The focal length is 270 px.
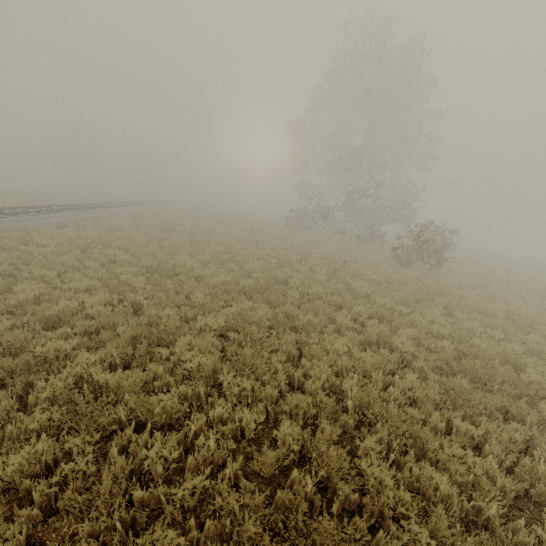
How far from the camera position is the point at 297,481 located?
3.22 metres

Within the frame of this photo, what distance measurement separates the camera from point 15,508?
2.78 meters

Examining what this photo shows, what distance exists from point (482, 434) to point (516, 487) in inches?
38.4

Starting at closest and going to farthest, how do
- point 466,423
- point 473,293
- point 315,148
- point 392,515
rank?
1. point 392,515
2. point 466,423
3. point 473,293
4. point 315,148

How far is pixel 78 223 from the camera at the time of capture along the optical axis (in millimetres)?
16875

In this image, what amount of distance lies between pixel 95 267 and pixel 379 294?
10.5 m

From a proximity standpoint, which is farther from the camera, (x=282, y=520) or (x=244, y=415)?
(x=244, y=415)

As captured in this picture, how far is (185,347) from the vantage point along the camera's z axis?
19.0 ft

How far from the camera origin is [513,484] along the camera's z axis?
3691 mm

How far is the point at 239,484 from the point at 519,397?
20.2 ft

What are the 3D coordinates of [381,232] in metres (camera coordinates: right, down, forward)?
(10.17, -3.79, 25.52)

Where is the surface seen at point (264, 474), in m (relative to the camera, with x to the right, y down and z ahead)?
(-0.12, 2.64, 3.57)

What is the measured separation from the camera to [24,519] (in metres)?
2.75

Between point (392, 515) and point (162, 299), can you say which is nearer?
point (392, 515)

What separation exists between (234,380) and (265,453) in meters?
1.26

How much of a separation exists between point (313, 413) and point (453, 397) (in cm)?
273

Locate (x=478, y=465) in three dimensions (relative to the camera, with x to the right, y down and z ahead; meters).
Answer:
(2.85, 2.67, 3.79)

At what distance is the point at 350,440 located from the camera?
4.38 metres

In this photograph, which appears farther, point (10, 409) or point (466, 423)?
point (466, 423)

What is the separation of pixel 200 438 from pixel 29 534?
5.94 feet

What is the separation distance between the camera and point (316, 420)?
460cm

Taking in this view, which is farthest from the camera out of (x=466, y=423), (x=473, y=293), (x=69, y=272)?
(x=473, y=293)
